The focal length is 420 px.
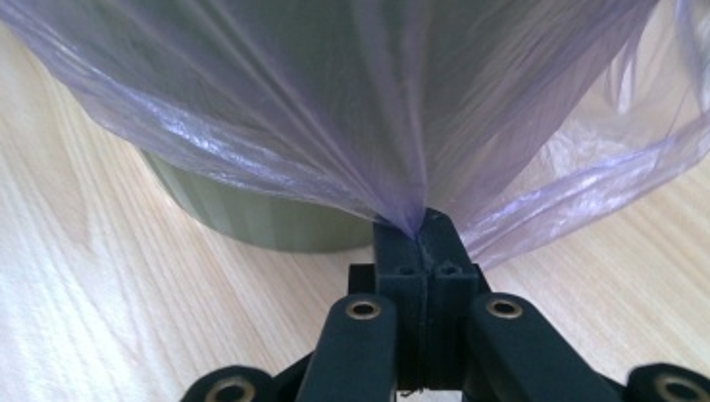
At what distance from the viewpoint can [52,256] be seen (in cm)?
16.2

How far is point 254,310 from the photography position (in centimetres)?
16.0

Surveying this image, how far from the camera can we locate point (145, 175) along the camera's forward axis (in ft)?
0.609

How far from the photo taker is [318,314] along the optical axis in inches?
6.39

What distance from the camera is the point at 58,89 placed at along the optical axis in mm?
205

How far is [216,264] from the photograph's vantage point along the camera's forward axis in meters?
0.168

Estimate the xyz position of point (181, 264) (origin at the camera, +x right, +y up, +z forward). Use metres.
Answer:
(-0.068, -0.025, 0.167)

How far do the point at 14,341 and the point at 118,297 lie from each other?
32 millimetres

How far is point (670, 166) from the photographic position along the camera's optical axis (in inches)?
8.86

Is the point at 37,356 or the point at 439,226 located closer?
the point at 439,226

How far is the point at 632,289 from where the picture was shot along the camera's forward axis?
0.604ft

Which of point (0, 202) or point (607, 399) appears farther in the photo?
point (0, 202)

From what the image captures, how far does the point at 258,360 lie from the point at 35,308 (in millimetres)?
81

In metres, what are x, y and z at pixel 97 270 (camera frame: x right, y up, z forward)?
(-0.097, -0.026, 0.161)

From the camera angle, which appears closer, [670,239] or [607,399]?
[607,399]

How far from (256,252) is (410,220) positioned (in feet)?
0.302

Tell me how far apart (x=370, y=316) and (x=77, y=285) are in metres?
0.138
